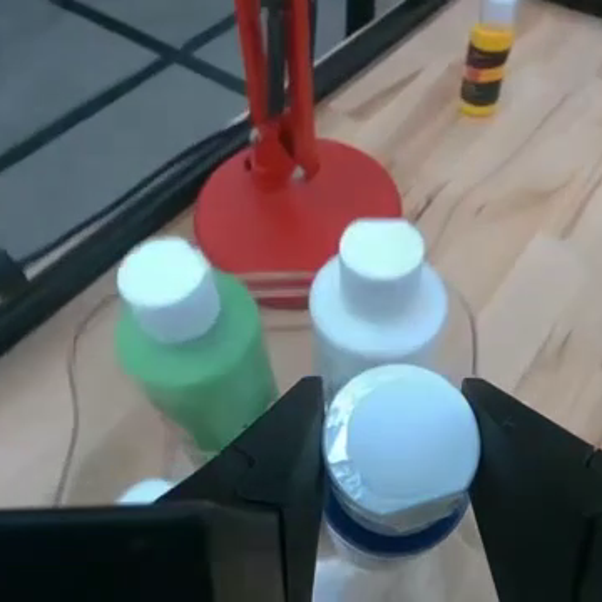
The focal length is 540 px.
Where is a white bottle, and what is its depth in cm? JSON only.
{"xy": [378, 293], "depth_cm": 17.0}
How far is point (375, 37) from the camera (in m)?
0.536
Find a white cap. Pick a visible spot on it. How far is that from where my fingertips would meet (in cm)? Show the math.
Where the fingertips would meet: at (408, 400), depth: about 11.0 cm
White cap: at (166, 285), depth: about 16.1 cm
Ahead = object depth - fingertip depth = 16.1 - 11.0 = 5.1 cm
Right of the fingertips: about -6.7 cm
Down from the fingertips: about -2.5 cm
Distance = sqrt(ahead^2 + right^2 + down^2) = sqrt(5.1^2 + (-6.7)^2 + (-2.5)^2) = 8.8 cm
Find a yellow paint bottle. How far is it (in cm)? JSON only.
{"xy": [494, 32], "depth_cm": 41.9}
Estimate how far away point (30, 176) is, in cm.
168.3
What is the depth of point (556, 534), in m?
0.067
